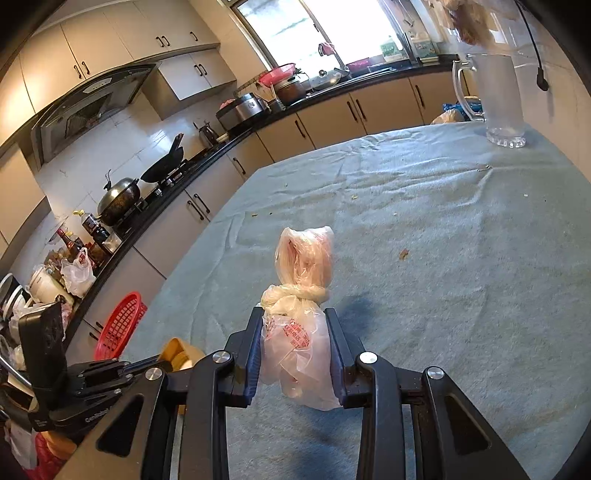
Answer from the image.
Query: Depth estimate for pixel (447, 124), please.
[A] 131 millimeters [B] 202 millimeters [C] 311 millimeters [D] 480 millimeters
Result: [C]
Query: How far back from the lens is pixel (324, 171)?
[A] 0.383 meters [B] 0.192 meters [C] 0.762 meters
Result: [A]
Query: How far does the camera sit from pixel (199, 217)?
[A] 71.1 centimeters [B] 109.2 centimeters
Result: [B]
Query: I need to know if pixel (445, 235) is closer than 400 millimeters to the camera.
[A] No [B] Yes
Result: [B]
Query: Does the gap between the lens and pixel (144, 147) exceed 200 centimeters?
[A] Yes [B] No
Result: [B]
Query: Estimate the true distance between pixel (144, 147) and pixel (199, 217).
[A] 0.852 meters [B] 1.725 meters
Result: [A]
